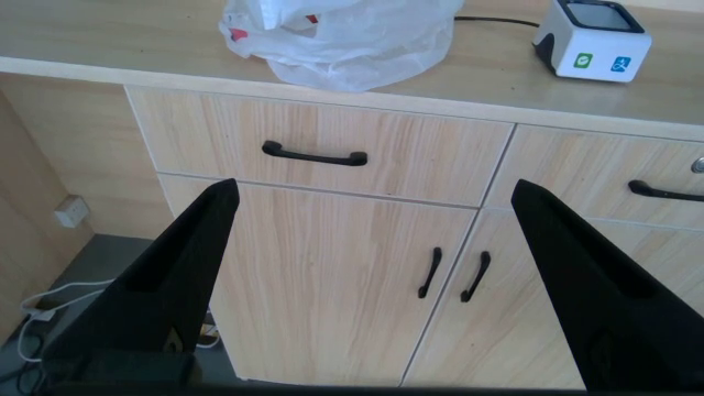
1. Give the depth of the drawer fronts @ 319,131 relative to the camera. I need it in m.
It's about 0.438 metres away.
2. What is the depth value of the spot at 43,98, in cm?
Depth: 99.9 centimetres.
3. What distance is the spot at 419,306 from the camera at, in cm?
About 68.4 centimetres.
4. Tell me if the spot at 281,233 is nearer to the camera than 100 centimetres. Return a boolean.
True
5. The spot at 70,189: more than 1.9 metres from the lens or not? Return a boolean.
False
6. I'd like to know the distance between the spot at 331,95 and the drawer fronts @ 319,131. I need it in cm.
Looks like 5.3 centimetres.
